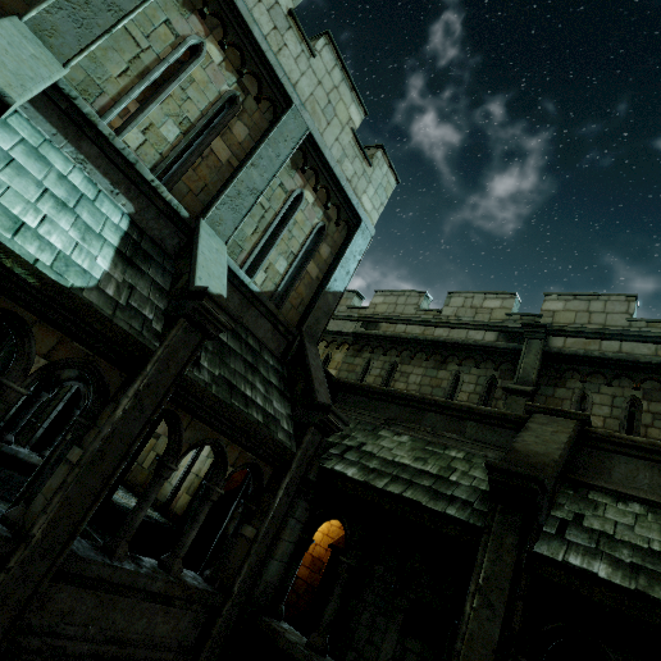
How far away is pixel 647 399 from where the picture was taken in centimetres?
967

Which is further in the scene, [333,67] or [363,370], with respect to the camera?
[363,370]

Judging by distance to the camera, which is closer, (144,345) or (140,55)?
(144,345)

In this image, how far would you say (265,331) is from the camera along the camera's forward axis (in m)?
8.34

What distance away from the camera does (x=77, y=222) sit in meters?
4.82

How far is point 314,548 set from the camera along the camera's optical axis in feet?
36.8

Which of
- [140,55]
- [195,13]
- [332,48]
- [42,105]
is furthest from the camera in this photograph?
[332,48]

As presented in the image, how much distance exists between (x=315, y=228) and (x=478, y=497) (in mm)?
6205

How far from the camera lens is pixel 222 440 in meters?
6.30

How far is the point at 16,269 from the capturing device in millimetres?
3907

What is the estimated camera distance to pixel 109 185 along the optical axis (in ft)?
19.1

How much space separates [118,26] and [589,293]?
40.2 ft

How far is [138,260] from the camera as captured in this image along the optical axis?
18.3 ft

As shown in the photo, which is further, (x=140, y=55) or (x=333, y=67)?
(x=333, y=67)

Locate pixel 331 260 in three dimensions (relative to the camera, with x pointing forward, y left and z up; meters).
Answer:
(9.81, 0.00, 1.69)

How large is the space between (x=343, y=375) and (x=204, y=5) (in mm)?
10961

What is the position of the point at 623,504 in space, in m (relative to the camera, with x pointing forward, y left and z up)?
(5.94, -4.10, -2.43)

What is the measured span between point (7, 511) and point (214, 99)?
6751 millimetres

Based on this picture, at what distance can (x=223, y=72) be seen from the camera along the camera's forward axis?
23.4ft

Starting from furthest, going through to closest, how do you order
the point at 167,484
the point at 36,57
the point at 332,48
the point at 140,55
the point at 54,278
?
the point at 167,484
the point at 332,48
the point at 140,55
the point at 36,57
the point at 54,278

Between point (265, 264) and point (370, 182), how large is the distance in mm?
4062

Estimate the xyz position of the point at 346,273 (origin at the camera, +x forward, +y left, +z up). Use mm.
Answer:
(9896, -371, 1391)

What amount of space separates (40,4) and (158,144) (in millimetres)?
2021
